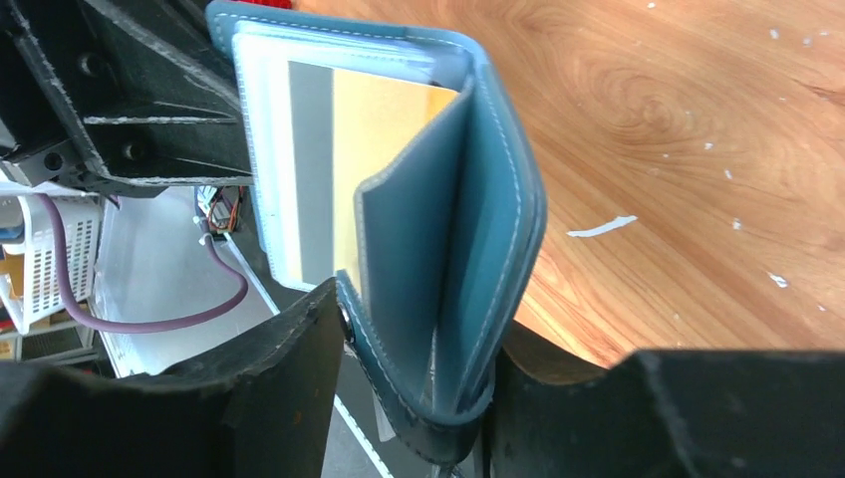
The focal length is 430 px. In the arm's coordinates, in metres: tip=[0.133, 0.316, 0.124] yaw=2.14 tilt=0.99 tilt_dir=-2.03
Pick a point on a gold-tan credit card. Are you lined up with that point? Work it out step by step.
Gold-tan credit card: pixel (383, 129)
Spot straight below the gripper: (534, 256)
Offset right in the picture ~ 0.007 m (as if seen from straight overhead; perspective puts the point's pixel left of the landing spot)
Offset up in the picture ~ 0.051 m
Picture right, in the arm's axes = (cos(yaw), sin(yaw)) = (cos(2.14), sin(2.14)) = (-0.539, 0.842)
Picture up, in the arm's axes = (-sin(yaw), cos(yaw)) = (-0.842, -0.539)
Move = offset right * picture right + offset up * picture up = 0.007 * (-0.539, 0.842) + 0.051 * (-0.842, -0.539) = (-0.047, -0.022) m
Target = tip + move = (0.133, 0.316) + (-0.047, -0.022) = (0.086, 0.294) m
Distance to move = sqrt((-0.047)**2 + (-0.022)**2) = 0.052 m
Lined up (within 0.02 m)? 0.052 >= 0.02, so no
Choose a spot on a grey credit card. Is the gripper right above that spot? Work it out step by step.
Grey credit card: pixel (311, 169)
Spot straight below the gripper: (534, 256)
Offset right in the picture ~ -0.017 m
Offset up in the picture ~ 0.040 m
Picture right, in the arm's axes = (cos(yaw), sin(yaw)) = (cos(2.14), sin(2.14)) = (-0.539, 0.842)
Picture up, in the arm's axes = (-sin(yaw), cos(yaw)) = (-0.842, -0.539)
Move = offset right * picture right + offset up * picture up = -0.017 * (-0.539, 0.842) + 0.040 * (-0.842, -0.539) = (-0.025, -0.036) m
Target = tip + move = (0.133, 0.316) + (-0.025, -0.036) = (0.108, 0.280) m
Distance to move = sqrt((-0.025)**2 + (-0.036)**2) = 0.044 m
Lined up (within 0.02 m)? 0.044 >= 0.02, so no
